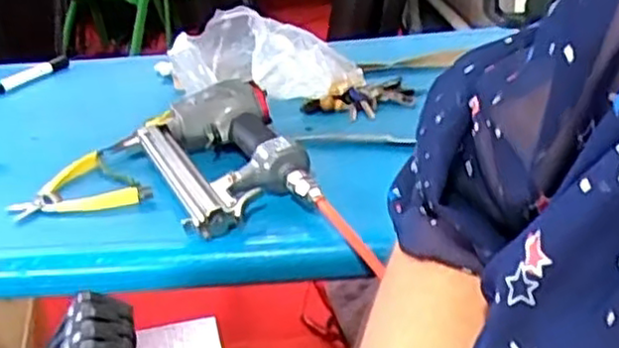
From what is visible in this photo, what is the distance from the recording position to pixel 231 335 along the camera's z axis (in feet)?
4.309

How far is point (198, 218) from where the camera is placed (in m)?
0.659

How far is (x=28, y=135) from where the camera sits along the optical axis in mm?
930

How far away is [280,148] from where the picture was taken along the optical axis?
2.352ft

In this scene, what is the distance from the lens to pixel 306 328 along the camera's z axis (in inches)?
51.49

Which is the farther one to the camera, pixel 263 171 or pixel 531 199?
pixel 263 171

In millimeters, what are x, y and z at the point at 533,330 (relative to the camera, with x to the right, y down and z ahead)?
(71, 50, 229)

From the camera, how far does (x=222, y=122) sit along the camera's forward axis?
0.833 m

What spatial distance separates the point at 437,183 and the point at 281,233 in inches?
14.72

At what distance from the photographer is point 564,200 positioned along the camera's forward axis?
8.46 inches

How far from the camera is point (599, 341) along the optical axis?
7.69 inches

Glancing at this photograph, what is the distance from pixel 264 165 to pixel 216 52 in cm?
30.0

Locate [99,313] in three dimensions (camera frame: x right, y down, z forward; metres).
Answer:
(-0.122, 0.081, 0.410)

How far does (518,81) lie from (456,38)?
0.881 m

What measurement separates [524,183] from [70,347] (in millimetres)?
262

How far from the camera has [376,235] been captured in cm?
66.6

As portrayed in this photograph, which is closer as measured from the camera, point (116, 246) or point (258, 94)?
point (116, 246)

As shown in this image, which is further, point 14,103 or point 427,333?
point 14,103

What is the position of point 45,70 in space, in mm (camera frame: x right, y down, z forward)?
(-433, -169, 1148)

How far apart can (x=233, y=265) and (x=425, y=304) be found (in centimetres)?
37.3

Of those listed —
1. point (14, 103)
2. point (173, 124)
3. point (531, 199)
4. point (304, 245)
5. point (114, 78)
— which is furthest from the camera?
point (114, 78)

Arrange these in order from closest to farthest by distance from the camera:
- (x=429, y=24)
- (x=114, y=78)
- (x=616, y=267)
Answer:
1. (x=616, y=267)
2. (x=114, y=78)
3. (x=429, y=24)

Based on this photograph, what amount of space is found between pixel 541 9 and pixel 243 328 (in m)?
0.823
